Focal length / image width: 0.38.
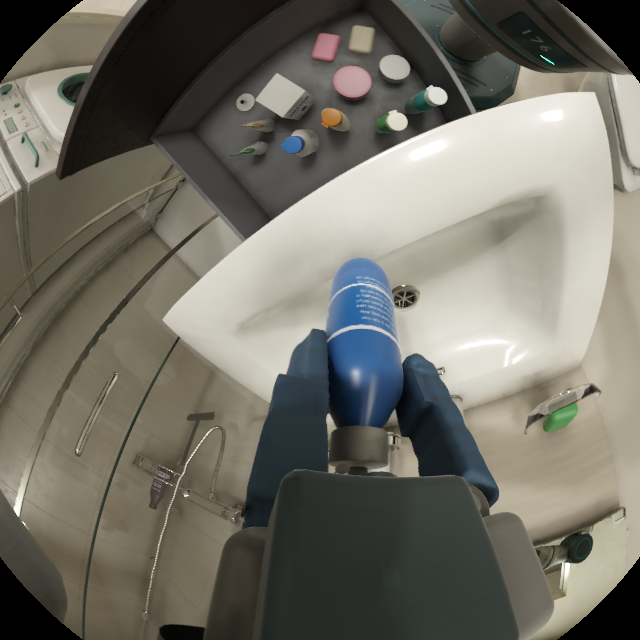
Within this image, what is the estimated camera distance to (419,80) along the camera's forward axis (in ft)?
1.028

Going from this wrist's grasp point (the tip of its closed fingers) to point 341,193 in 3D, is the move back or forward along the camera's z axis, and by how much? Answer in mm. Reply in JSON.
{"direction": "forward", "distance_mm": 23}

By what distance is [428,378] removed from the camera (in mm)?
120

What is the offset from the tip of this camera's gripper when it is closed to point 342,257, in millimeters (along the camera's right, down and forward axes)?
(20, -78, 65)

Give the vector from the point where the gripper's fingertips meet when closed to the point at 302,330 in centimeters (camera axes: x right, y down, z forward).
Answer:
(-3.0, -0.4, 24.7)

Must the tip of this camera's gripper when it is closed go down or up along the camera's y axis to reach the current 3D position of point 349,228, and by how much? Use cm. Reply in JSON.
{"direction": "up", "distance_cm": 9.9}

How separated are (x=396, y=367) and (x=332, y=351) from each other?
3.4 centimetres

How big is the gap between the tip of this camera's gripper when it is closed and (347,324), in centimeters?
3.2

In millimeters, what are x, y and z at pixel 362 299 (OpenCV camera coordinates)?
(25, -12, 137)

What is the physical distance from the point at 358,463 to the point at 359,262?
0.127 m

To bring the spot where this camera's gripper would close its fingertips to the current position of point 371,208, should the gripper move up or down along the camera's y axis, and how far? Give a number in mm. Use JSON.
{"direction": "up", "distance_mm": 112}

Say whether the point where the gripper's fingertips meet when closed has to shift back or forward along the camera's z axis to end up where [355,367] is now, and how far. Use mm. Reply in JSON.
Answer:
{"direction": "back", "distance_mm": 41}

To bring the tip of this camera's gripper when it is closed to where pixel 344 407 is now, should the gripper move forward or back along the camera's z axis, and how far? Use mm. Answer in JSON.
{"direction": "back", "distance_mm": 41}

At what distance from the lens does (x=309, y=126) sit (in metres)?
0.443

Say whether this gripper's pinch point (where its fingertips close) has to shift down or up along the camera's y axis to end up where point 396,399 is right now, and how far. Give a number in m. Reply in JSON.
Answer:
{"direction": "down", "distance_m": 0.020}

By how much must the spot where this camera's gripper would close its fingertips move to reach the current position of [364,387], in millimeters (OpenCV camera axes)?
(19, 10, -43)

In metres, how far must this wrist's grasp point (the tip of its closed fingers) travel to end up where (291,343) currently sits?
0.247

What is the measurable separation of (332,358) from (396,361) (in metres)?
0.033

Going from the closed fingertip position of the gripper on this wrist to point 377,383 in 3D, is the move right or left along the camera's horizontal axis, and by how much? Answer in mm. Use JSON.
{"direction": "right", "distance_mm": 26}

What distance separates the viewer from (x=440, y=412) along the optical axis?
0.095 m
